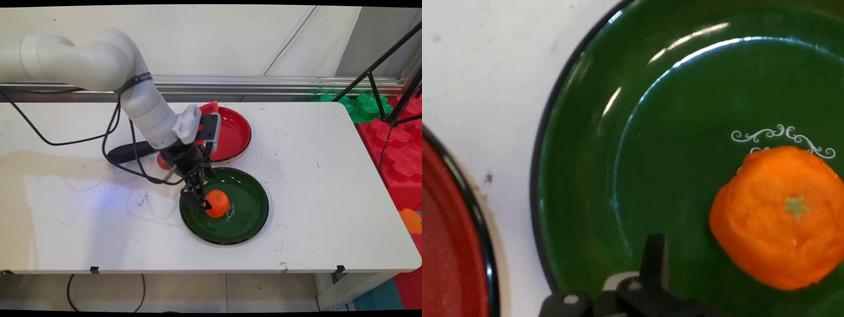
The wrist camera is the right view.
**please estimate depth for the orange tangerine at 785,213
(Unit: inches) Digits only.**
8.1

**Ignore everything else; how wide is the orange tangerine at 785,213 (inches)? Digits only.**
2.3

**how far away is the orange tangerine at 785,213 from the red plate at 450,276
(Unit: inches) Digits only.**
6.4

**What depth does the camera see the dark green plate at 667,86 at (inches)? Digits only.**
10.4

